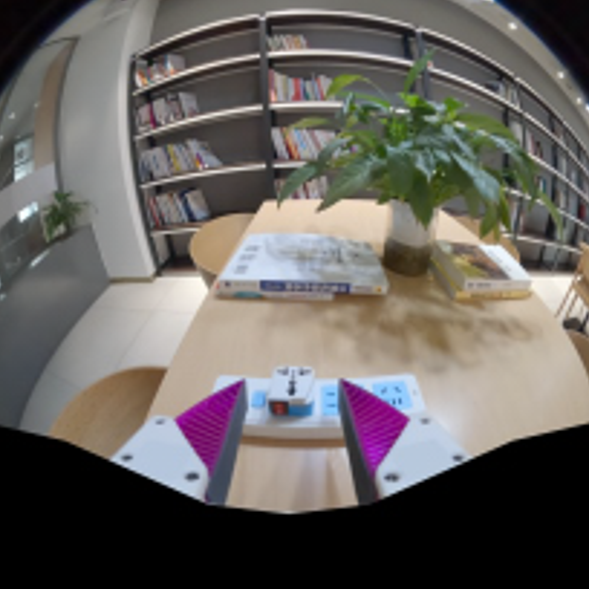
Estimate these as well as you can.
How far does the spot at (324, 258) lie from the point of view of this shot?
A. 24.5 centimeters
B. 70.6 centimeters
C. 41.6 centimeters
C. 41.6 centimeters
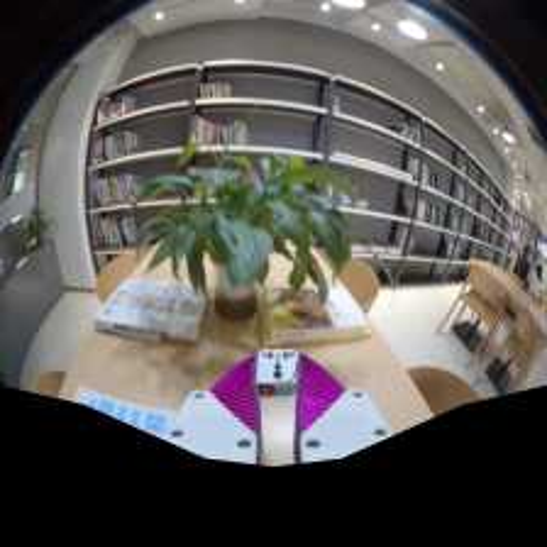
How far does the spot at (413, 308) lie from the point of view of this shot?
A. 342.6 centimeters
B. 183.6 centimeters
B. 183.6 centimeters
